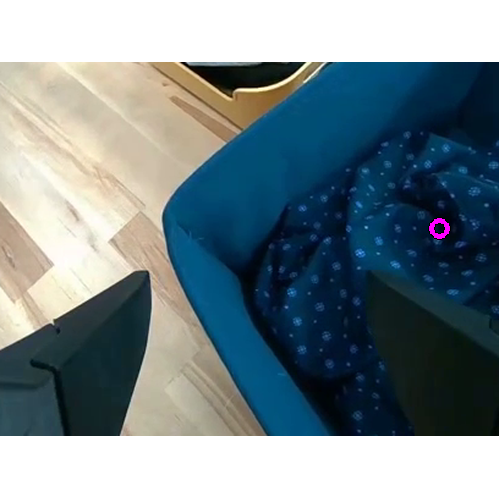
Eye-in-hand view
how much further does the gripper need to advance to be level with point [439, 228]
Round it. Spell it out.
ten centimetres

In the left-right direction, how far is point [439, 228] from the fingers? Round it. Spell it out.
ten centimetres to the right

